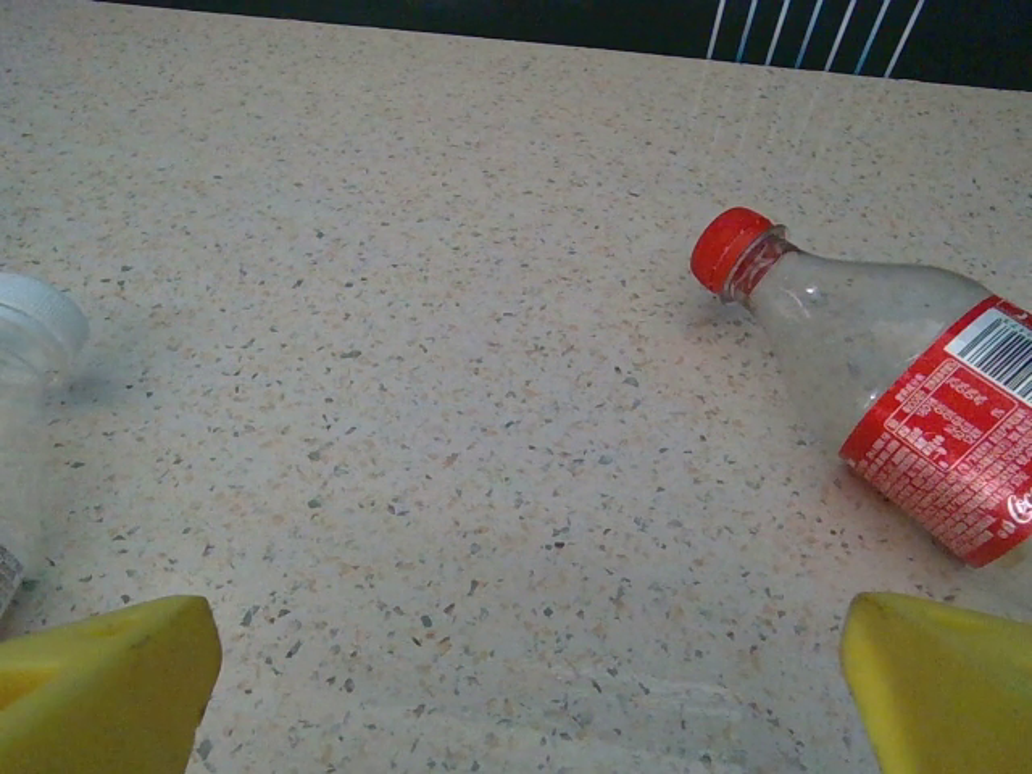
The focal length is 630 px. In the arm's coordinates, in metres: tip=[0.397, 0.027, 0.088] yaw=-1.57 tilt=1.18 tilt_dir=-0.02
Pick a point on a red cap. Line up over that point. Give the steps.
Red cap: pixel (718, 250)
Spot straight below the gripper: (511, 747)
Error right in the picture ≈ 0.067 m
Error up in the picture ≈ 0.142 m
Picture right, in the arm's axes = (cos(yaw), sin(yaw)) = (cos(-1.57), sin(-1.57)) = (0.001, -1.000)
Picture up, in the arm's axes = (-sin(yaw), cos(yaw)) = (1.000, 0.001)
Move = error right × picture right + error up × picture up = 0.067 × (0.001, -1.000) + 0.142 × (1.000, 0.001) = (0.142, -0.067) m
New position = tip + move = (0.397, 0.027) + (0.142, -0.067) = (0.539, -0.040) m
Length of the move = √(0.142² + (-0.067)²) = 0.157 m
Lined up before moving (within 0.02 m)? 0.157 ≥ 0.02, so no
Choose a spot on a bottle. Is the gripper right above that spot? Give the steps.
Bottle: pixel (905, 362)
Spot straight below the gripper: (511, 747)
Error right in the picture ≈ 0.102 m
Error up in the picture ≈ 0.081 m
Picture right, in the arm's axes = (cos(yaw), sin(yaw)) = (cos(-1.57), sin(-1.57)) = (0.001, -1.000)
Picture up, in the arm's axes = (-sin(yaw), cos(yaw)) = (1.000, 0.001)
Move = error right × picture right + error up × picture up = 0.102 × (0.001, -1.000) + 0.081 × (1.000, 0.001) = (0.081, -0.102) m
New position = tip + move = (0.397, 0.027) + (0.081, -0.102) = (0.478, -0.075) m
Length of the move = √(0.081² + (-0.102)²) = 0.130 m
Lined up (within 0.02 m)? 0.130 ≥ 0.02, so no
